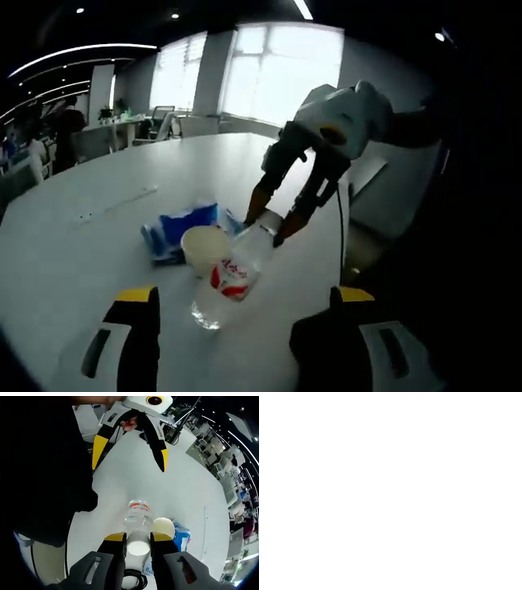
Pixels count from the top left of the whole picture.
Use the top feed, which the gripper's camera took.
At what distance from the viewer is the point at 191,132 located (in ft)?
4.870

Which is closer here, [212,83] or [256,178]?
[256,178]

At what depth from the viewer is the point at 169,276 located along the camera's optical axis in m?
0.271

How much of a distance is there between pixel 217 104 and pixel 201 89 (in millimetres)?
537

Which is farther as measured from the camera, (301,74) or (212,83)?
(212,83)

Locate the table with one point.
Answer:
(73, 270)

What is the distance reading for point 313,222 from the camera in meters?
0.478

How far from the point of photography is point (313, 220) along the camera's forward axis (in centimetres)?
48.3

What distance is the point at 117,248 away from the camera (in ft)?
0.937

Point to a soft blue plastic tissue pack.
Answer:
(181,230)

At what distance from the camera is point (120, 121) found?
6.727ft

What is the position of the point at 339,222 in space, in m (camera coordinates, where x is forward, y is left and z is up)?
(0.491, -0.262, -0.050)

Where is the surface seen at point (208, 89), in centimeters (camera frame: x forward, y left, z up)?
(251.6, 83.4, 210.3)

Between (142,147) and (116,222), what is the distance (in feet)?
2.216

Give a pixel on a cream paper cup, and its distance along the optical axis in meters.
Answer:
[203, 248], 0.273 meters

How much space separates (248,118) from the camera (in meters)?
2.446

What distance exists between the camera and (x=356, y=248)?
1603 millimetres

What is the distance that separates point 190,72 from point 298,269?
3.852m

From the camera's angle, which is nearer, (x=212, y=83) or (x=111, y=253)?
(x=111, y=253)

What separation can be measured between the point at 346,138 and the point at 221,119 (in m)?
3.005
